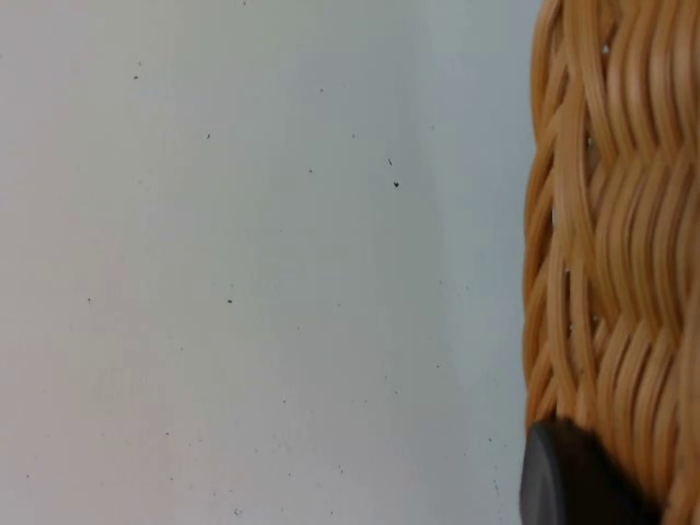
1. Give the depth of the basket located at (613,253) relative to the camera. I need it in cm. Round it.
~11 cm
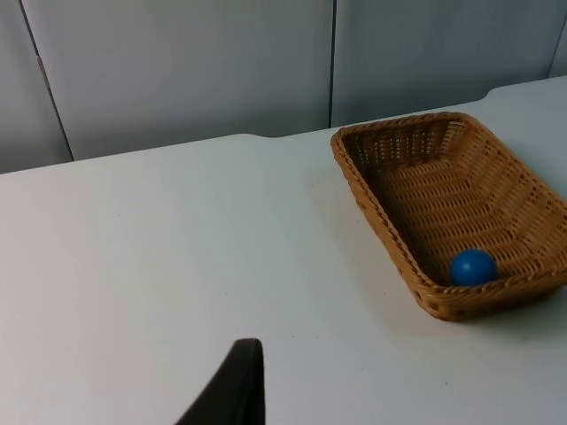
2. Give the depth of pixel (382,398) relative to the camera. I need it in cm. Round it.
~46 cm
